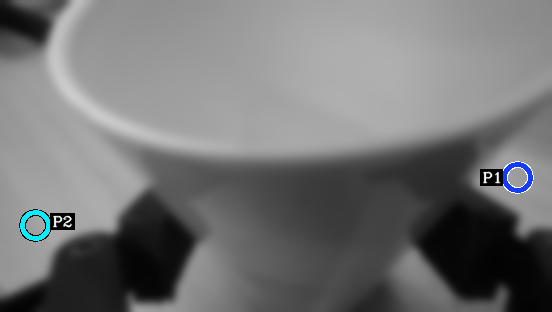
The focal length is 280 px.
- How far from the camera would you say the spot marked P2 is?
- Around 0.143 meters.
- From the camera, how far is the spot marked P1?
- About 0.132 meters.
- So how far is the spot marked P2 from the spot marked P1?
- Approximately 0.237 meters.
